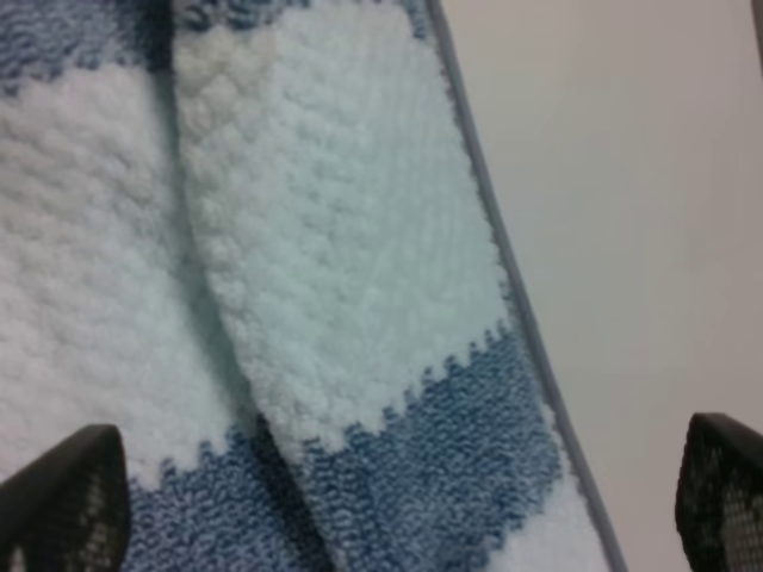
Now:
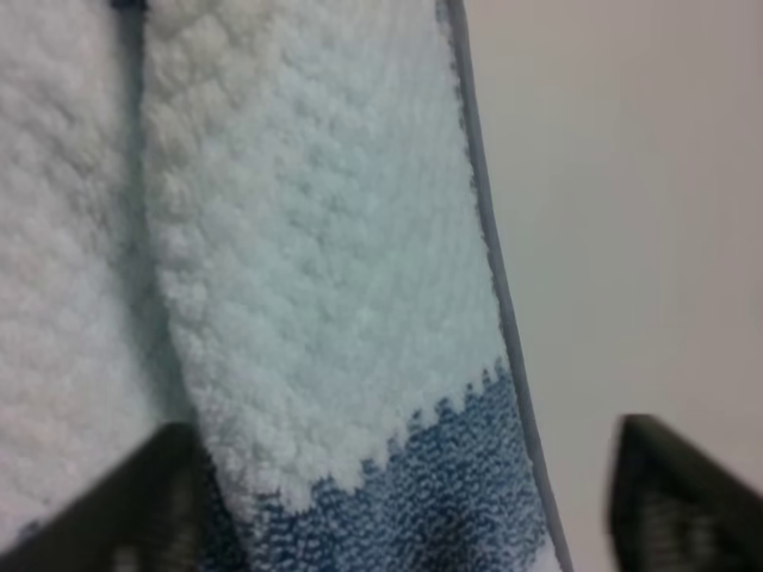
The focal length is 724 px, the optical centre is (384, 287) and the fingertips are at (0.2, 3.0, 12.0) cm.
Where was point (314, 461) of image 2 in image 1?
[344, 411]
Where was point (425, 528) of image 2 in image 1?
[446, 463]
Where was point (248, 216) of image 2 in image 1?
[270, 223]
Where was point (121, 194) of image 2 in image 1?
[172, 218]
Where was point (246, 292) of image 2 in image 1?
[275, 284]
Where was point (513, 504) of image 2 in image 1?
[524, 442]
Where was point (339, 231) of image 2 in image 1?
[344, 227]
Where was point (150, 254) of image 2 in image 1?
[199, 261]
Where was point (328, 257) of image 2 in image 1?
[338, 249]
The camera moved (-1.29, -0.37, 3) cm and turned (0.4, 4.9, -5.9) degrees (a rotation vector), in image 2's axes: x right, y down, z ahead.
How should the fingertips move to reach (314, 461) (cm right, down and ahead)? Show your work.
Same point in image 1: (344, 411)
Lens distortion: small
With the camera's turn undone = (344, 411) rotated by (-0.4, -4.9, 5.9) degrees = (268, 409)
Disparity in y = 409 - 461 = -52 px
Pixels from centre = 409 - 287 = 122 px
Depth = (focal length * move down - pixels from centre * move ahead) / disparity = (724 * (-0.37) - 122 * 3) / (-52) = (-267.88 - 366) / (-52) = -633.88 / (-52) = 12.2 cm
Right of the camera = (x - centre x) * depth / focal length = (314 - 384) * 12.2 / 724 = -1.2 cm
Down from the camera = (y - centre y) * depth / focal length = (461 - 287) * 12.2 / 724 = 2.9 cm
From the fingertips = (right, down, depth) - fingertips = (-1.2, 2.9, 12.2) - (0.2, 3.0, 12.0) = (-1.4, -0.1, 0.2) cm
Between the fingers? yes
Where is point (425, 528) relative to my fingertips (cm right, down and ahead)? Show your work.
Same point in image 1: (446, 463)
Lens distortion: small
With the camera's turn undone = (446, 463) rotated by (-0.4, -4.9, 5.9) degrees = (365, 470)
Disparity in x = 365 - 425 = -60 px
Pixels from centre = 365 - 384 = -19 px
Depth = (focal length * move right - pixels from centre * move ahead) / disparity = (724 * (-1.29) - (-19) * 3) / (-60) = (-933.96 - (-57)) / (-60) = -876.96 / (-60) = 14.6 cm
Right of the camera = (x - centre x) * depth / focal length = (425 - 384) * 14.6 / 724 = 0.8 cm
Down from the camera = (y - centre y) * depth / focal length = (528 - 287) * 14.6 / 724 = 4.9 cm
From the fingertips = (right, down, depth) - fingertips = (0.8, 4.9, 14.6) - (0.2, 3.0, 12.0) = (0.6, 1.9, 2.6) cm
Between the fingers? no
